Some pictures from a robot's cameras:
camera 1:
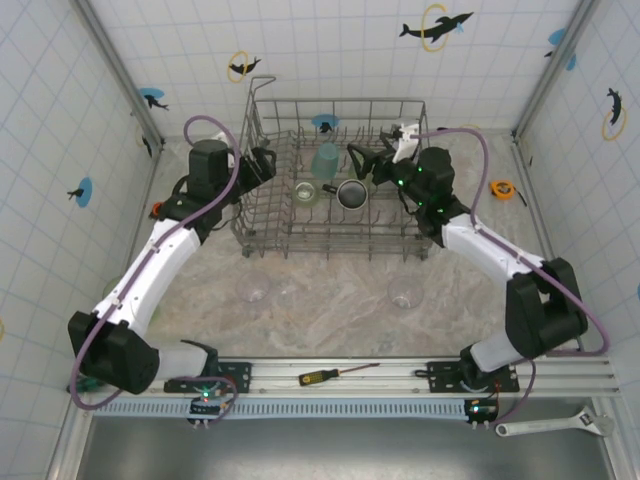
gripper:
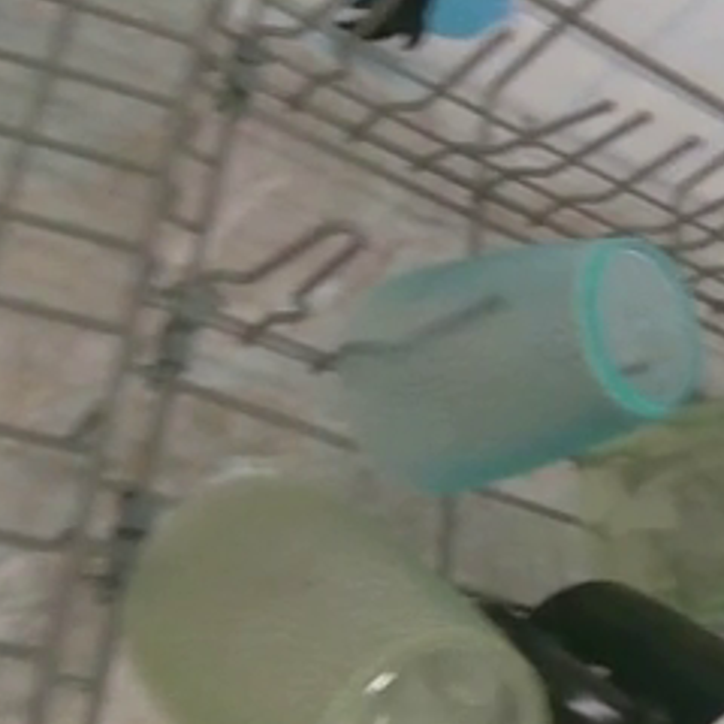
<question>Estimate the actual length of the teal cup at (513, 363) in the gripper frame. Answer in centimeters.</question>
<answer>About 11.7 cm</answer>
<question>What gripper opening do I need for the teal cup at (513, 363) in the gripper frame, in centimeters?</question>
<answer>About 6.7 cm</answer>
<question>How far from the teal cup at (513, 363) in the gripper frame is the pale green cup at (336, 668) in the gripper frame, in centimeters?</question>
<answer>About 11.7 cm</answer>
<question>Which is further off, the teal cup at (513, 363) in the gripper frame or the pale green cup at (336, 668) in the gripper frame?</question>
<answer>The teal cup</answer>
